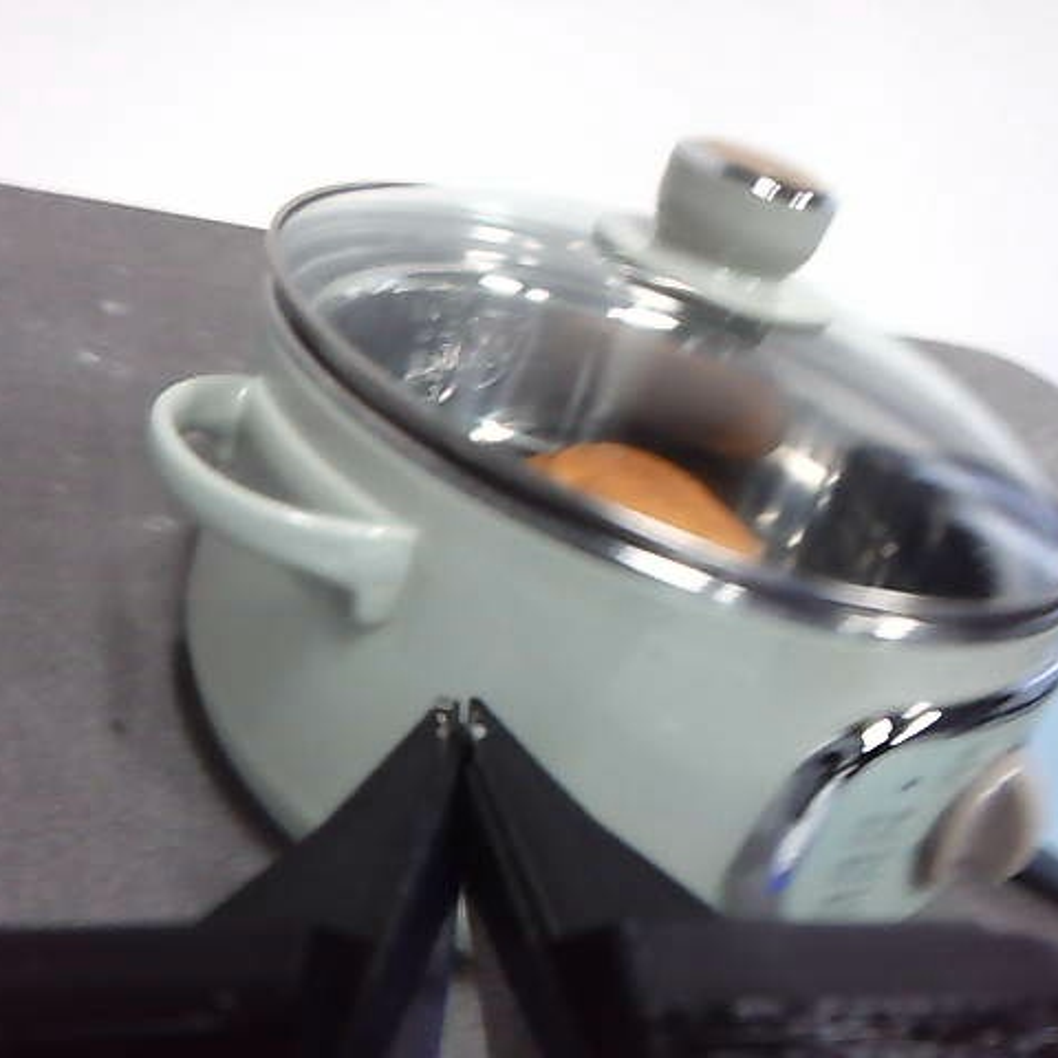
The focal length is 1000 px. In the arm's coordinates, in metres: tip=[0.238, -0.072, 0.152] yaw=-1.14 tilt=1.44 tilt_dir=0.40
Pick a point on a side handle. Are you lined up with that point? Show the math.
Side handle: at (278, 492)
Going straight down, the gripper lands: below the picture
Offset right in the picture ~ -0.035 m
Offset up in the picture ~ 0.098 m
Picture right, in the arm's axes = (cos(yaw), sin(yaw)) = (cos(-1.14), sin(-1.14)) = (0.418, -0.909)
Picture up, in the arm's axes = (-sin(yaw), cos(yaw)) = (0.909, 0.418)
Move = offset right * picture right + offset up * picture up = -0.035 * (0.418, -0.909) + 0.098 * (0.909, 0.418) = (0.074, 0.073) m
New position = tip + move = (0.238, -0.072) + (0.074, 0.073) = (0.312, 0.001) m
Length of the move = sqrt(0.074**2 + 0.073**2) = 0.104 m
Lined up (within 0.02 m)? 0.104 >= 0.02, so no
